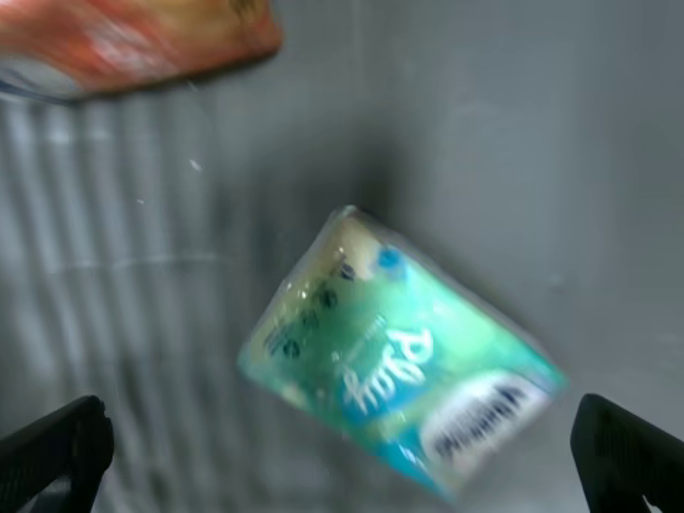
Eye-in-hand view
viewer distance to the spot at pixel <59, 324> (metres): 0.147
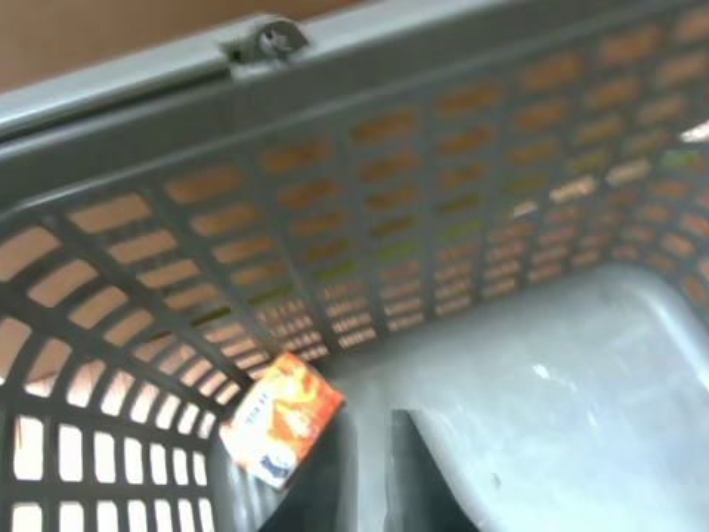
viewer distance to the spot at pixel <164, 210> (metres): 0.181
